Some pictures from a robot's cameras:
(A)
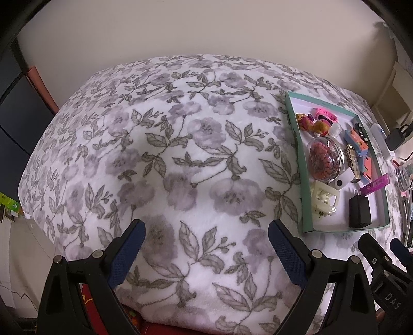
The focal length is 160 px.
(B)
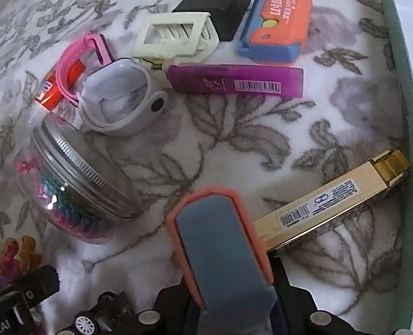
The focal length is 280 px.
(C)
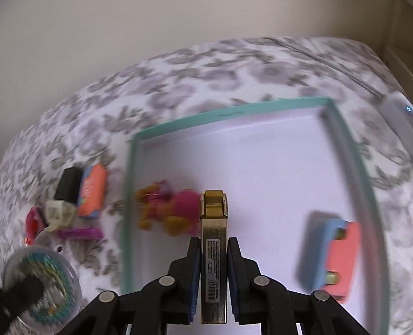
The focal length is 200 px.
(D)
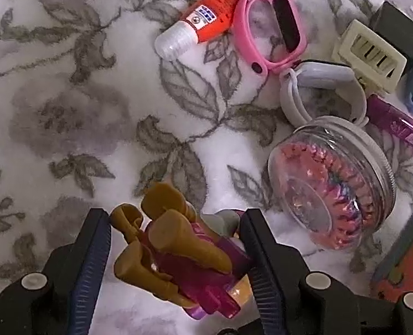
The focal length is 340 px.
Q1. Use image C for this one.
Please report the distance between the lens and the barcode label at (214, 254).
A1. 4.1 in

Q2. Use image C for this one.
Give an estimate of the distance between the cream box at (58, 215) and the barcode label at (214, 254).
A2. 9.4 in

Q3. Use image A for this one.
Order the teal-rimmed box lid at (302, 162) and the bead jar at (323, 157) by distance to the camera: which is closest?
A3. the bead jar

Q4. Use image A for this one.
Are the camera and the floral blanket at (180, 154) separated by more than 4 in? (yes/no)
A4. yes

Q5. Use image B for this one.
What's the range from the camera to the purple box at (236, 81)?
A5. 6.2 in

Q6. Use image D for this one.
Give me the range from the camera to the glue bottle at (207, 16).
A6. 8.1 in

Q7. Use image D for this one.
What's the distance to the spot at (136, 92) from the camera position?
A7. 8.1 in

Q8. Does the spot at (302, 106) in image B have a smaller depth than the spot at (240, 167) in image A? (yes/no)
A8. yes

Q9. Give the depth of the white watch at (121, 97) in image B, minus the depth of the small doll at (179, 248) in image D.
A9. 4.3 in

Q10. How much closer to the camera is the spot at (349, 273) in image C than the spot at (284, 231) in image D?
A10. 3.5 in

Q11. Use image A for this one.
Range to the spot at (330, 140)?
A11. 6.9 in

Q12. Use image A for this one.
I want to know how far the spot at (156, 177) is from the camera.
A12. 9.7 in

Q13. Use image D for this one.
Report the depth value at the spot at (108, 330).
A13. 6.7 in

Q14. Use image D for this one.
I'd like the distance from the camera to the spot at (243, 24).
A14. 7.8 in

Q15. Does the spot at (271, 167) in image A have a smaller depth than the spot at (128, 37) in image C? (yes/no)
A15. yes

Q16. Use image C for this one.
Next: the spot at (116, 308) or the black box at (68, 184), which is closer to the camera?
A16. the spot at (116, 308)

